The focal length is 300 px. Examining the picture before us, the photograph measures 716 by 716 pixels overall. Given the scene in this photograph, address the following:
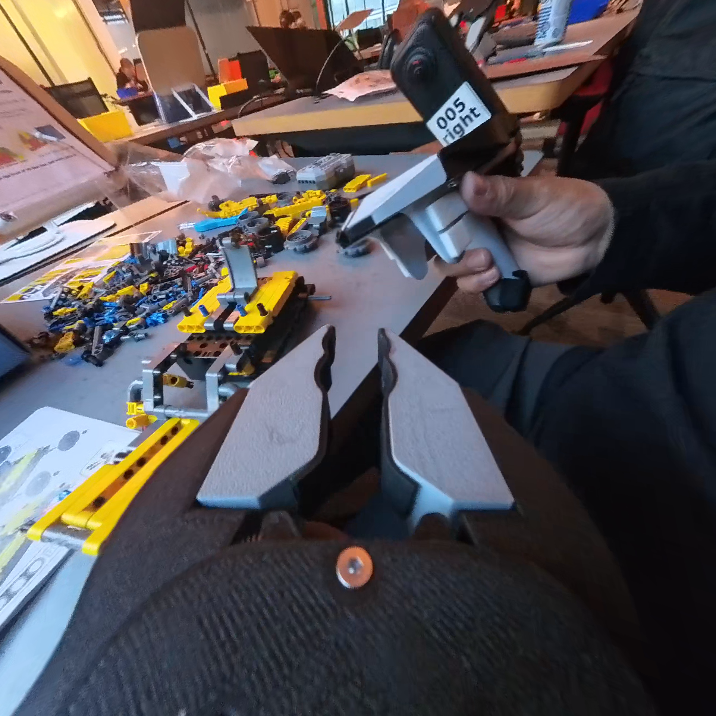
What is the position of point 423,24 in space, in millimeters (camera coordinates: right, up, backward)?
(42, 215, -194)

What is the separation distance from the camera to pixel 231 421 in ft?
0.270

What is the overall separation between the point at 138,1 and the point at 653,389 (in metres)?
2.222

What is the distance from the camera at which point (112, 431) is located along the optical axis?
0.203 metres

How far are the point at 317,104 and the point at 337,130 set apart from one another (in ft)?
0.370

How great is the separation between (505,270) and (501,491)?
0.207 m

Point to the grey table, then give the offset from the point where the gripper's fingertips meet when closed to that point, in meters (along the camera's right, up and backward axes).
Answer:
(368,286), offset (0.010, 0.051, -0.126)

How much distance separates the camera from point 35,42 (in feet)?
14.348

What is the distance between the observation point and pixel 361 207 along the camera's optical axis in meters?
0.162

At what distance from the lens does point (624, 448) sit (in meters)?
0.157

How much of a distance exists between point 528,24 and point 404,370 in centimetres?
158.9

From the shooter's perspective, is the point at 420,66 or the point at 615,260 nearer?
the point at 420,66

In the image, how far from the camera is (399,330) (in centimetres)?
22.8

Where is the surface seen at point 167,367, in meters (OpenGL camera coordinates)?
(-0.124, -0.006, -0.195)

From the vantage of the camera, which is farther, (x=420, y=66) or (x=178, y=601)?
(x=420, y=66)

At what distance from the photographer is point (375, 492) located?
0.690 feet

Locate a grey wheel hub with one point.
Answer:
(354, 250)

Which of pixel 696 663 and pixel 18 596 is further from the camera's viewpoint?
pixel 18 596

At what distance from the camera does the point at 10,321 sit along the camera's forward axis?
35.1cm
